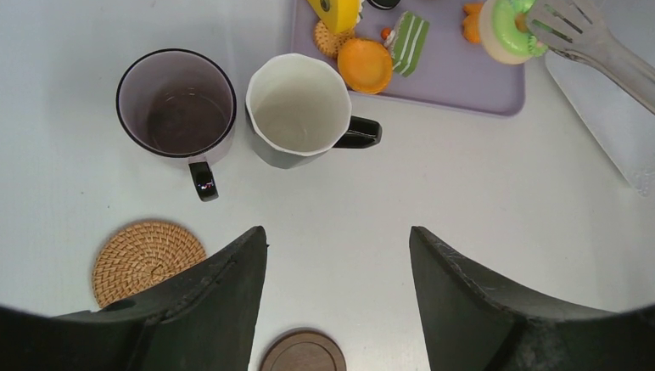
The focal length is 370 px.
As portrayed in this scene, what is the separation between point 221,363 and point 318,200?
305 millimetres

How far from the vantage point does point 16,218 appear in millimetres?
331

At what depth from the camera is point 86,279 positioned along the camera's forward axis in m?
0.336

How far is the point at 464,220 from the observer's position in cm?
43.4

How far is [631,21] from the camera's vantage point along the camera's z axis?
534 mm

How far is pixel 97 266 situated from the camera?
0.338 m

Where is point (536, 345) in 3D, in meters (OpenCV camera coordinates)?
(0.031, 0.023, 0.051)

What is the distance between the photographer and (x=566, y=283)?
458 mm

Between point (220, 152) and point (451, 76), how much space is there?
300mm

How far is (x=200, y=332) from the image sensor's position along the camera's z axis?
80mm

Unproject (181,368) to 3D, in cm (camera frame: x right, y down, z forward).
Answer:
(-2.8, 3.5, 7.1)

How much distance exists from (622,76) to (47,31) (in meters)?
0.508

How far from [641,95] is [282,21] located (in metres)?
0.344

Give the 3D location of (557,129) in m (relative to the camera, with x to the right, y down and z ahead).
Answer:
(0.314, -0.077, 0.484)

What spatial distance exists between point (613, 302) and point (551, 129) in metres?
0.249

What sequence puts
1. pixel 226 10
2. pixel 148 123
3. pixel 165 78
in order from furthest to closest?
pixel 226 10
pixel 148 123
pixel 165 78

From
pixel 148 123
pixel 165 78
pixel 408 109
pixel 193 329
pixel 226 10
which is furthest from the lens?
pixel 408 109

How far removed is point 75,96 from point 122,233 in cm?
13.8

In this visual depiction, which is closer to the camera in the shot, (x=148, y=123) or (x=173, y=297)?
(x=173, y=297)

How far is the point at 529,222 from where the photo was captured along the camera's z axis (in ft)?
1.493

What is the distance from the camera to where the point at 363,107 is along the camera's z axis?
1.384 ft

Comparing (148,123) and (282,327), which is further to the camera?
(282,327)

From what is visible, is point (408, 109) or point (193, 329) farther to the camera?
point (408, 109)
